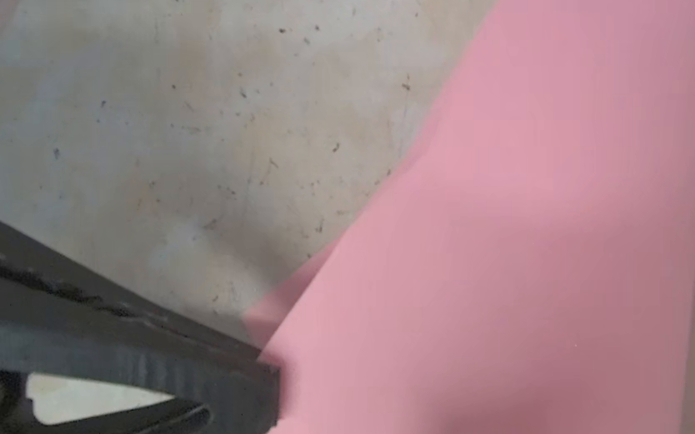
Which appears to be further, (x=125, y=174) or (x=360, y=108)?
(x=125, y=174)

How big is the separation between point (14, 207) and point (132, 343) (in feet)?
0.44

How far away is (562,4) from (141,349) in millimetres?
122

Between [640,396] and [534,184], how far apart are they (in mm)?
53

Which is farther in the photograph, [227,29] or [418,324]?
[227,29]

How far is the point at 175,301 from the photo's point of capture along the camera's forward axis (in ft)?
0.64

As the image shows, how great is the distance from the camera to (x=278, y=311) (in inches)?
6.84

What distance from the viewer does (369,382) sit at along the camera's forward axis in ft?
0.48

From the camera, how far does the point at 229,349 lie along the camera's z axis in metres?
0.14

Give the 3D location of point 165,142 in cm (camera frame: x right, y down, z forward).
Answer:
(-5.7, -2.3, 20.3)

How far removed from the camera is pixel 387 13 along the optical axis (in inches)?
6.54

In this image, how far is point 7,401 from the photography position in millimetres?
139

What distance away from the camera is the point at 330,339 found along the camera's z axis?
0.15m

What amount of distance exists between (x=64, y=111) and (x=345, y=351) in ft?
0.47

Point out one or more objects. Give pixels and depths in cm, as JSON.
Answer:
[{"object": "paper", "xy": [547, 213], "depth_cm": 13.0}]

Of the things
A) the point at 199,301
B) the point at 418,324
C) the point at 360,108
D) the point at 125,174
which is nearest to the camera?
the point at 418,324

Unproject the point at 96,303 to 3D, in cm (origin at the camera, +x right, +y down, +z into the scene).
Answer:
(-5.0, 1.7, 13.1)

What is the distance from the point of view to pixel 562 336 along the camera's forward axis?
127mm
